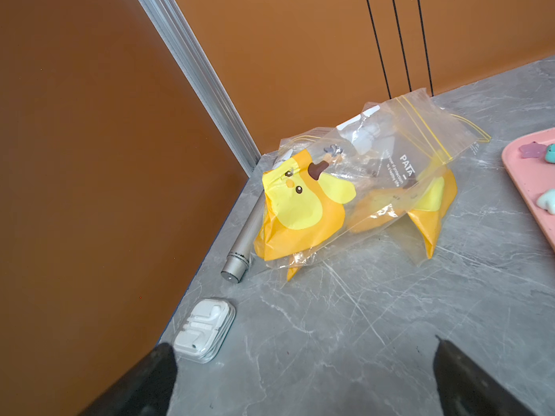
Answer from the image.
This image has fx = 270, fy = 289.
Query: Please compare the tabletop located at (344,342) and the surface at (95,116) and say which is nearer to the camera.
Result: Between the tabletop located at (344,342) and the surface at (95,116), the lens is nearest to the tabletop located at (344,342).
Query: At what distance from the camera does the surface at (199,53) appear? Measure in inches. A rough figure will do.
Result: Relative to the camera, the surface at (199,53) sits at a depth of 21 in.
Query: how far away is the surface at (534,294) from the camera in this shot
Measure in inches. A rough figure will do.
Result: The distance between the lens and the surface at (534,294) is 7 in.
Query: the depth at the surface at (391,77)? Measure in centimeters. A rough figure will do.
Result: The depth of the surface at (391,77) is 47 cm.
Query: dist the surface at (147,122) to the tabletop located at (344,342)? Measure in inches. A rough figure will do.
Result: The straight-line distance between the surface at (147,122) and the tabletop located at (344,342) is 16 in.
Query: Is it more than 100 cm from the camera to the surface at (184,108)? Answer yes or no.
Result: no
